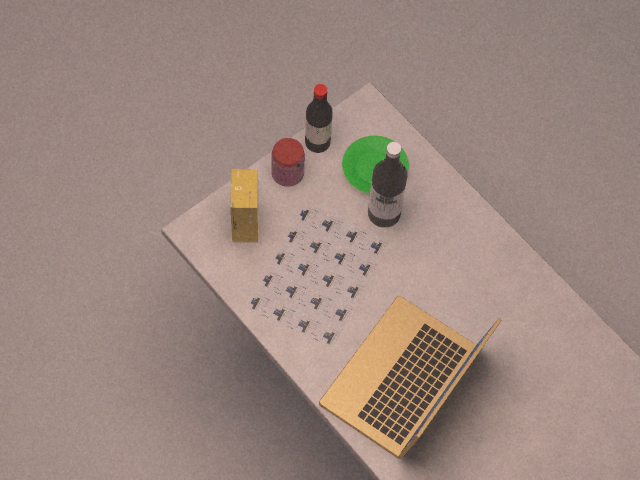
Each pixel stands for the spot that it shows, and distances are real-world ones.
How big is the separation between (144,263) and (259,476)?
0.693m

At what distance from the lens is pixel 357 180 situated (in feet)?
10.936

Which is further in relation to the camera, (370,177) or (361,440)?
(370,177)

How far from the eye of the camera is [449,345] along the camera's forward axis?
3.159 metres

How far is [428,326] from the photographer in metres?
3.177

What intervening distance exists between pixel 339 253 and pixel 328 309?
140 mm

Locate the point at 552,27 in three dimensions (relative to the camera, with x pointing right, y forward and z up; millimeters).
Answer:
(710, 4415, 649)

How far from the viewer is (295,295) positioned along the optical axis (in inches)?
126.55

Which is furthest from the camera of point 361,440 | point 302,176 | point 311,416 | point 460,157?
point 460,157

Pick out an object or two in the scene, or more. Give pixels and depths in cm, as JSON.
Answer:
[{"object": "jar", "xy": [287, 162], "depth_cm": 324.0}, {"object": "box", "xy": [244, 205], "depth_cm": 311.5}]

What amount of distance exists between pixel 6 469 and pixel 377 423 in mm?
1181

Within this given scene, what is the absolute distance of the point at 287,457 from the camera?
3799 millimetres

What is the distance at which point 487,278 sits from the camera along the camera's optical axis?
127.81 inches

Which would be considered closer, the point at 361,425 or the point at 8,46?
the point at 361,425

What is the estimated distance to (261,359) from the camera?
3.916 m

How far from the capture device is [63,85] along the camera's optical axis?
4.275 m

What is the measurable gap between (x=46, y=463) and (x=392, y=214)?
3.968 feet

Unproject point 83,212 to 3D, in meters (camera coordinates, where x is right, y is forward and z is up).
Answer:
(-0.670, 4.094, 0.078)
